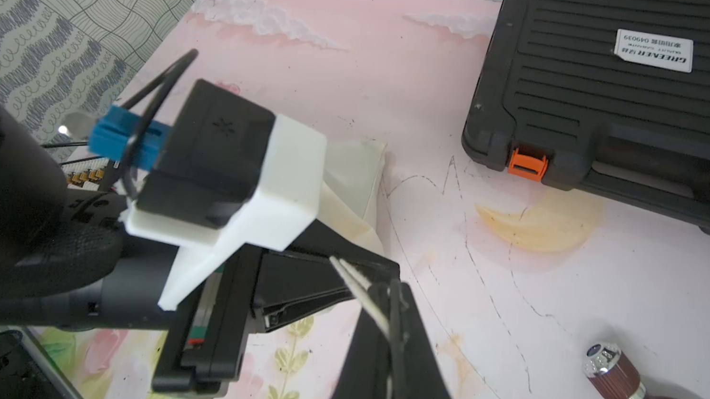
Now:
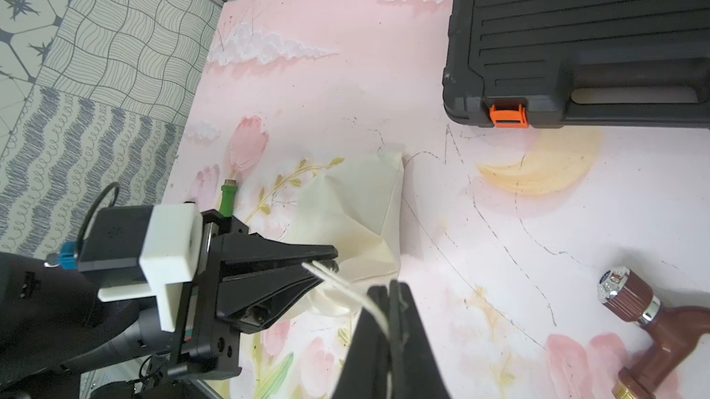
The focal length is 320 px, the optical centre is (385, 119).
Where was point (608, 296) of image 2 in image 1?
[598, 371]
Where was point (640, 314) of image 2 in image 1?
[626, 397]
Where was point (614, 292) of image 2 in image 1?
[605, 369]
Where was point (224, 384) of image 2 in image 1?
[99, 391]
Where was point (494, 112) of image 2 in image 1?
[516, 156]
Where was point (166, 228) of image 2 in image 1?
moved
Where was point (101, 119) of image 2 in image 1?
[40, 24]
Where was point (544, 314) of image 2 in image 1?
[520, 377]
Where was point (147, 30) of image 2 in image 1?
out of view
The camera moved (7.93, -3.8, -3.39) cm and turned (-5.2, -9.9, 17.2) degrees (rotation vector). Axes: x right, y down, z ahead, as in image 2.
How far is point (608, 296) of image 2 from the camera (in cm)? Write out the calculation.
Same point in image 1: (598, 371)
Lens distortion: small, but non-square pixels can throw off triangulation
Estimated depth ~ 28.2 cm
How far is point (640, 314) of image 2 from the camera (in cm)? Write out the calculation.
Same point in image 1: (626, 397)
Lens distortion: small, but non-square pixels can throw off triangulation
Estimated depth ~ 27.0 cm
